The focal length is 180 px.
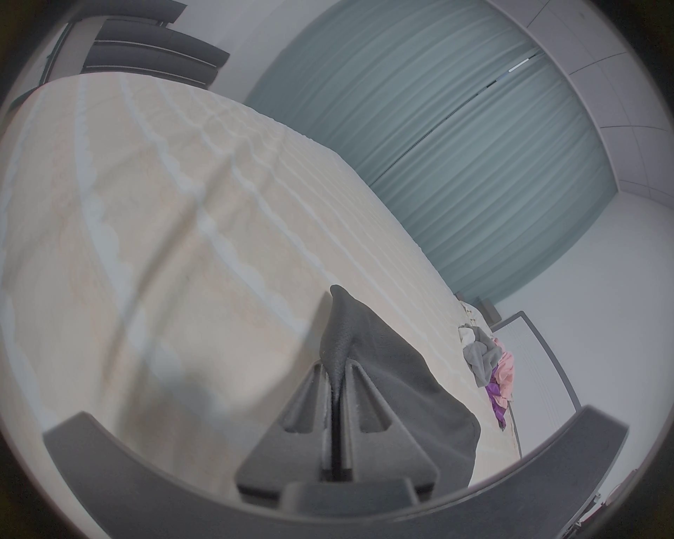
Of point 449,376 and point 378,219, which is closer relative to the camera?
point 449,376

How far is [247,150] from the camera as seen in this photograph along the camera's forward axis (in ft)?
0.730

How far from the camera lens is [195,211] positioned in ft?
0.363

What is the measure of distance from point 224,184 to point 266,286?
110 mm

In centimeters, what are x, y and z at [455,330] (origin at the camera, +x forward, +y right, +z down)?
(53.8, 40.8, 20.7)

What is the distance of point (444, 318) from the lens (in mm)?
512

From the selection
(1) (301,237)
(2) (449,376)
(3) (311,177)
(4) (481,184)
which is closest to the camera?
(1) (301,237)

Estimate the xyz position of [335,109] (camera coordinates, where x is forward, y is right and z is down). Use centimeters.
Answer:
(122.9, -1.0, -135.5)

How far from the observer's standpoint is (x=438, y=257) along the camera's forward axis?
1.508 meters

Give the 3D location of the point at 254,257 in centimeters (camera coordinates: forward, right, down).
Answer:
(13.5, -6.4, -1.0)

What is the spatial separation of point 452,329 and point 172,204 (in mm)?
692

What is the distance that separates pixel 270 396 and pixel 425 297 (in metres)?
0.478

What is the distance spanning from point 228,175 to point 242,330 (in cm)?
15.6

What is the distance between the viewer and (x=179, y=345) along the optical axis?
67 millimetres

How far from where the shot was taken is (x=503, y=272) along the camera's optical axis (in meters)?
1.343

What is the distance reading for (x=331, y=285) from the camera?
0.187 meters

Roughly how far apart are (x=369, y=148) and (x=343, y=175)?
912mm

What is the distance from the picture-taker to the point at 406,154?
4.082 feet

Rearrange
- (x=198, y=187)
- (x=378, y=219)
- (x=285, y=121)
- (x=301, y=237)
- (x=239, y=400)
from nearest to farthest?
(x=239, y=400) < (x=198, y=187) < (x=301, y=237) < (x=378, y=219) < (x=285, y=121)

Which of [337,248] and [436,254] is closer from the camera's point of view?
[337,248]

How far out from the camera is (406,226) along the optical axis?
4.869ft

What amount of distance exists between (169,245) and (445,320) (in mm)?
638

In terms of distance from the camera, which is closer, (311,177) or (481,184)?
(311,177)
